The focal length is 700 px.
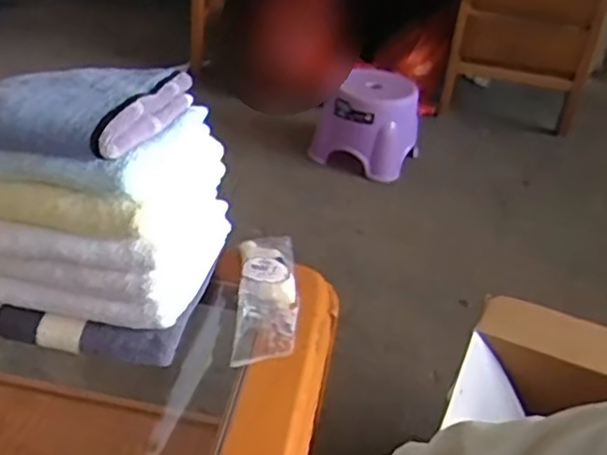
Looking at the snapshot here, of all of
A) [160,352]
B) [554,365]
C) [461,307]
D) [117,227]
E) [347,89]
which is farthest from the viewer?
[347,89]

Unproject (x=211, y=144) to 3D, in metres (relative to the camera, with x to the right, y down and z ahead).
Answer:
(-0.093, -0.083, 0.709)

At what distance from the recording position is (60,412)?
0.956 meters

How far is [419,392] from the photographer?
1176 mm

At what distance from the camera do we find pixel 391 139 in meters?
1.724

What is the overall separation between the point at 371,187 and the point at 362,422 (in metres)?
0.770

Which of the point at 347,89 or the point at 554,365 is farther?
the point at 347,89

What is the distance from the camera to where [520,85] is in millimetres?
2057

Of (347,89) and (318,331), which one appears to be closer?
(318,331)

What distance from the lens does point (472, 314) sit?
1312 millimetres

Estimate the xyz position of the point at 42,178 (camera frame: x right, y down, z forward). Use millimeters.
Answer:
(-213, -40, 577)

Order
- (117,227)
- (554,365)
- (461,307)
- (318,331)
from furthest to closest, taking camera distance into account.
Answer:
(461,307)
(554,365)
(318,331)
(117,227)

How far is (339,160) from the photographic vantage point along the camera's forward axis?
172.1 cm

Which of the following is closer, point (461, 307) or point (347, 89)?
point (461, 307)

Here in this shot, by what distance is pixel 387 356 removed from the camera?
123.0cm

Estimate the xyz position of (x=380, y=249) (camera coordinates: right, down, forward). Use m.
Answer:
(0.174, 0.049, 1.592)

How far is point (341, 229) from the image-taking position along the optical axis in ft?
5.285

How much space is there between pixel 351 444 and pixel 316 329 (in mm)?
383

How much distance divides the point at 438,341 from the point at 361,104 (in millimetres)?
671

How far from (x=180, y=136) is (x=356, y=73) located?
1088 millimetres

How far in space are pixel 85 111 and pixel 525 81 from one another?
1730 mm

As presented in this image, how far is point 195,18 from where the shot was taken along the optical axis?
2.399 m

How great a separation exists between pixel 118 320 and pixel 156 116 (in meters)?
0.182
